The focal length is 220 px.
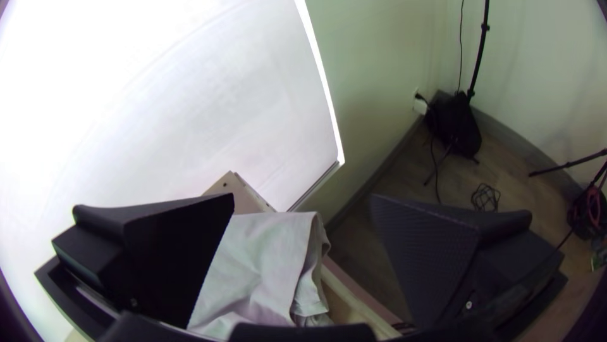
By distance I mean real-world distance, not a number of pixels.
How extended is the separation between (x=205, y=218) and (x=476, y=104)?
1.524 metres

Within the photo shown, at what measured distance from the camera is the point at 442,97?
3.722ft

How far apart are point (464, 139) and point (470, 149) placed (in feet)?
0.262

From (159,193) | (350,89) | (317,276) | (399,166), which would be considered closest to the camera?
(317,276)

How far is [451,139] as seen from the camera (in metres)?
1.020

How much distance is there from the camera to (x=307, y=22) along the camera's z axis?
0.366 metres

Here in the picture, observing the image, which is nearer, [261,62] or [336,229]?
[261,62]

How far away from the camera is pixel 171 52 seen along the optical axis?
23.5 cm

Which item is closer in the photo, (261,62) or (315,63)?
(261,62)

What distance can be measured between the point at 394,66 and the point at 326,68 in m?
0.339

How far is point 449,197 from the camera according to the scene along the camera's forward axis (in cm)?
94.8

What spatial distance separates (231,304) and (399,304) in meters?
0.929

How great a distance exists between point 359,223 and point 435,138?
707 mm

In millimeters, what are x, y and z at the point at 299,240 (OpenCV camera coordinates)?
(-3, 90, 190)

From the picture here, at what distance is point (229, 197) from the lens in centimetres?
9.9

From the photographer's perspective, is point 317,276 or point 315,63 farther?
point 315,63

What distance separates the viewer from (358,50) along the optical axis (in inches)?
19.70

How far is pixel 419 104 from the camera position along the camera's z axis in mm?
929

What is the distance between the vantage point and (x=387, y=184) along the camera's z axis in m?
1.095

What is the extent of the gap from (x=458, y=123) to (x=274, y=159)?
1.054m

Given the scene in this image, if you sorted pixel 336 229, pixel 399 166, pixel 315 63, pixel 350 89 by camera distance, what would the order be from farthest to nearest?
pixel 399 166
pixel 336 229
pixel 350 89
pixel 315 63

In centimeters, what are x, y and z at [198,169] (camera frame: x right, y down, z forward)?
(-18.1, 4.3, 34.7)

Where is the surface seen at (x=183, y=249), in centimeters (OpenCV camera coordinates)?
(-4.1, 3.7, 6.1)
